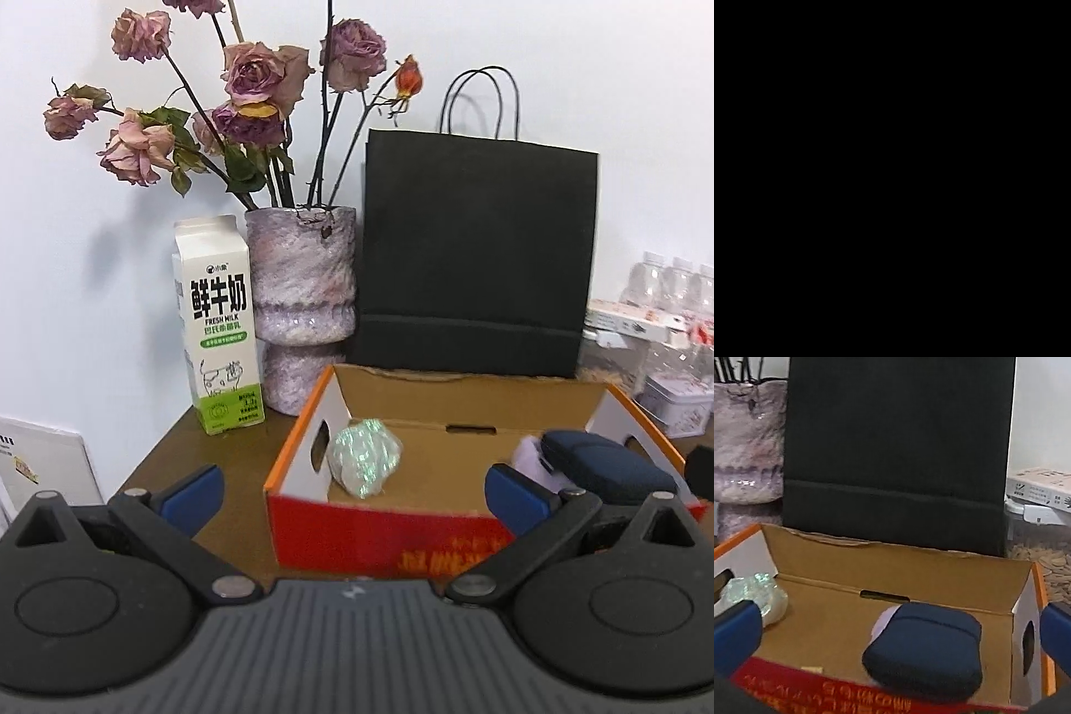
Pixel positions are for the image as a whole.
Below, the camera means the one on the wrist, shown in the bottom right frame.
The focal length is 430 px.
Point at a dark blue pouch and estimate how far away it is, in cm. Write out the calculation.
Pixel: (923, 650)
Opposite edges: (869, 643), (981, 660)
Apparent size = sqrt((981 - 869)^2 + (660 - 643)^2) = 113 px
Real size ≈ 7.0 cm
Distance = focal length * real size / apparent size = 430 * 7.0 / 113 = 26.6 cm
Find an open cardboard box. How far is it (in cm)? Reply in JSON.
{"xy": [902, 578], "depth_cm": 47.9}
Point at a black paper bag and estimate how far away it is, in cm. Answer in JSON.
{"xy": [899, 428], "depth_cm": 45.2}
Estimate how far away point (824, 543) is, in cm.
49.1
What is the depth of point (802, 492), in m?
0.495
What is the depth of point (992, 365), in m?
0.404
